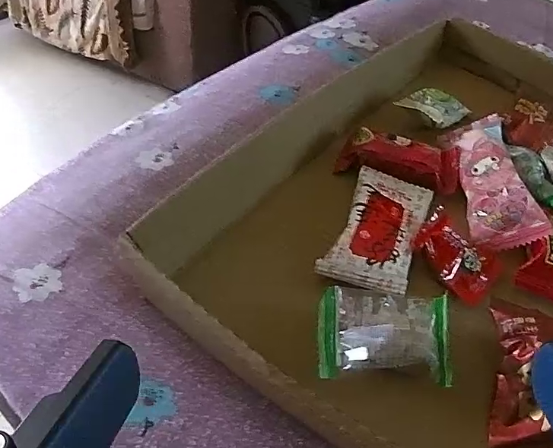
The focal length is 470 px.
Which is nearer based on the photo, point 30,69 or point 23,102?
point 23,102

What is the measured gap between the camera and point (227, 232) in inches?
8.49

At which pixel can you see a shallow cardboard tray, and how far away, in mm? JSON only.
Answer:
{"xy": [174, 291], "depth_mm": 150}

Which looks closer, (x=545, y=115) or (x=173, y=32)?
(x=545, y=115)

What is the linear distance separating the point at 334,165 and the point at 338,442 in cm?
15.2

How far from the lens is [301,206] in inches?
8.98

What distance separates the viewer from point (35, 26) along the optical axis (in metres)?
1.796

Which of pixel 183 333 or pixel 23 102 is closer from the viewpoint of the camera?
pixel 183 333

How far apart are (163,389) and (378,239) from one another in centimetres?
10.9

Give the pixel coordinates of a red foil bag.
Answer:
(525, 367)

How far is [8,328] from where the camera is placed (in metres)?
0.174

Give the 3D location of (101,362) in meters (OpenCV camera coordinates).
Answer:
(-0.039, 0.030, 0.095)

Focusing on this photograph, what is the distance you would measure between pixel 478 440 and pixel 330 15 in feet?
4.160

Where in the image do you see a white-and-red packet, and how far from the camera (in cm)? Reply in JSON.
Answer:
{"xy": [376, 232], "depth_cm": 20.2}

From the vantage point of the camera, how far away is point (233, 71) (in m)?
0.311

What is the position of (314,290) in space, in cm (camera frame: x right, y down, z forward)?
(1.6, 2.8, 19.6)

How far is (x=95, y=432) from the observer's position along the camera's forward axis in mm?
85

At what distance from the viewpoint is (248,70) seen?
0.308 metres

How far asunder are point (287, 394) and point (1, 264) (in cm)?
14.8

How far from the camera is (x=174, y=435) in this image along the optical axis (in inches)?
5.79
